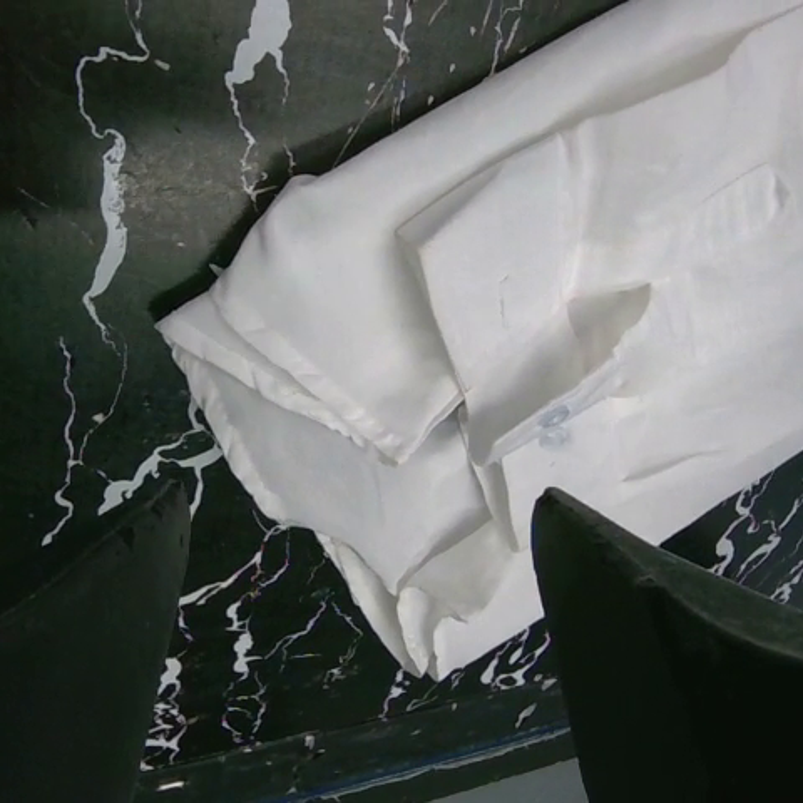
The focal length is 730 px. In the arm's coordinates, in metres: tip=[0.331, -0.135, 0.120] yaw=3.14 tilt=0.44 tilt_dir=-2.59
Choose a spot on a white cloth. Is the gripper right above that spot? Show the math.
White cloth: pixel (713, 221)
Where the gripper would land: (247, 299)
Error right in the image ≈ 0.175 m
Error up in the image ≈ -0.002 m
Image right, in the arm's axes = (cos(yaw), sin(yaw)) = (cos(3.14), sin(3.14)) = (-1.000, 0.002)
Image up, in the arm's axes = (-sin(yaw), cos(yaw)) = (-0.002, -1.000)
Move = error right × image right + error up × image up = 0.175 × (-1.000, 0.002) + (-0.002) × (-0.002, -1.000) = (-0.175, 0.002) m
Goal = tip + move = (0.331, -0.135) + (-0.175, 0.002) = (0.156, -0.133) m
Length of the move = √((-0.175)² + 0.002²) = 0.175 m
Lined up (within 0.02 m)? 0.175 ≥ 0.02, so no
